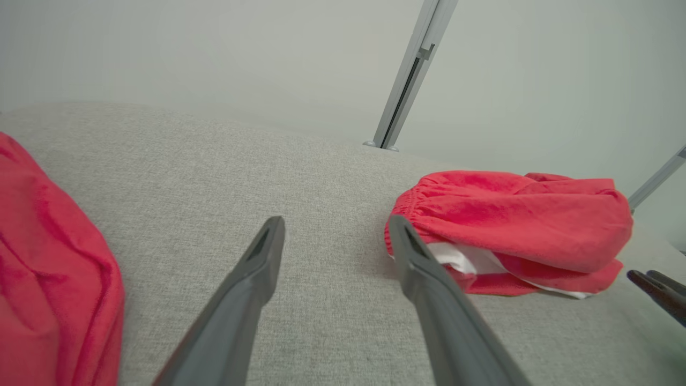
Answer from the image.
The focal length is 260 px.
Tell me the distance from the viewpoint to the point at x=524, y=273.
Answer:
20.3 centimeters.
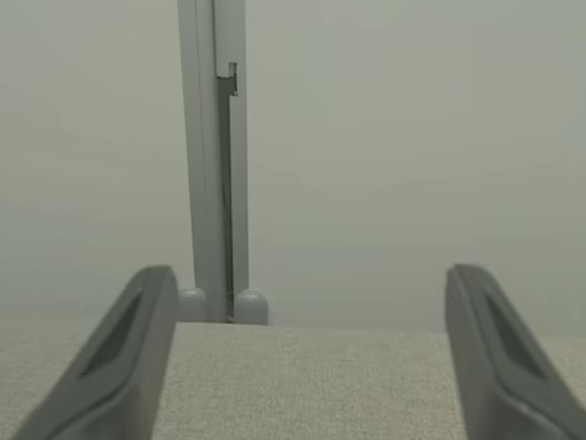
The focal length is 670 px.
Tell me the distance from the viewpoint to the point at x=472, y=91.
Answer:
67.3 centimeters.
